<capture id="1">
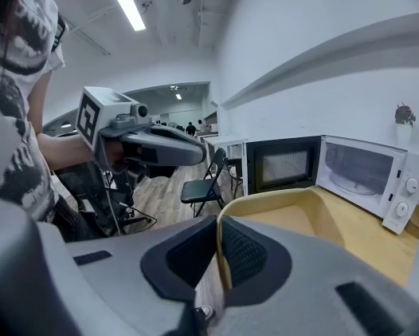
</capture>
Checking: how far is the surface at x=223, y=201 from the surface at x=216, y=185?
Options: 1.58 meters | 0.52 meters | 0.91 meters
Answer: 0.52 meters
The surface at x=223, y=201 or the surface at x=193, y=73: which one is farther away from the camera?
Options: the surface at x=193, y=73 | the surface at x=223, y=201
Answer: the surface at x=193, y=73
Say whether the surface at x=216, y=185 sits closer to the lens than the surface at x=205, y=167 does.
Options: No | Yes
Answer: Yes
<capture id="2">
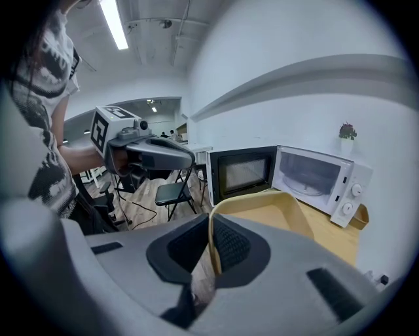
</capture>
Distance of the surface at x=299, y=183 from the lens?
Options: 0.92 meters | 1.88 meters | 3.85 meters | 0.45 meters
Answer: 0.45 meters
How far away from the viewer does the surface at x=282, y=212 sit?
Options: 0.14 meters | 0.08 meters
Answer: 0.14 meters
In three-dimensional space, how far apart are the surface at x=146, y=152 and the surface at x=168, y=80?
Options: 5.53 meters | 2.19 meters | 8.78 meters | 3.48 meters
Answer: 3.48 meters
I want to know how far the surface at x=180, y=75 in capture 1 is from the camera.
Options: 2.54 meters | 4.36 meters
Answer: 2.54 meters
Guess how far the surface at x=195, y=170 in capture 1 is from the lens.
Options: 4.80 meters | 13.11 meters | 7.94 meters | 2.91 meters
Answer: 2.91 meters
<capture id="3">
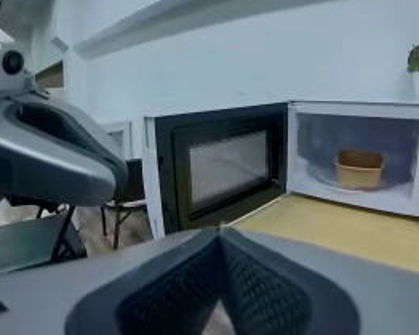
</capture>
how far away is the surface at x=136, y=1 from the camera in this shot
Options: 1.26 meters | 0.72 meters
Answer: 1.26 meters
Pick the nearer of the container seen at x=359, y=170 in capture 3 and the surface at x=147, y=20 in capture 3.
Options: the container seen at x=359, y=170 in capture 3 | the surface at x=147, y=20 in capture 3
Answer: the container seen at x=359, y=170 in capture 3
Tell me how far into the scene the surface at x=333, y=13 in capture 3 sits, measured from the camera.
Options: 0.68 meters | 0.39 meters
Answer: 0.68 meters
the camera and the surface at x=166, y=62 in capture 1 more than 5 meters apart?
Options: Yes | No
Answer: No
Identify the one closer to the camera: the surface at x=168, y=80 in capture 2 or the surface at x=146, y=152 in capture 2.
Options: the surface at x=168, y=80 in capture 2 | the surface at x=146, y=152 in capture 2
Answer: the surface at x=146, y=152 in capture 2
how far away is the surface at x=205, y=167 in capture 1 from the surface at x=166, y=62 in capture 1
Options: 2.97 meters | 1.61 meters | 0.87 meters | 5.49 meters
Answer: 2.97 meters
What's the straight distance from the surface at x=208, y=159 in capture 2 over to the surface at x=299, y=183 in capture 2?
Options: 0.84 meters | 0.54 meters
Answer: 0.54 meters
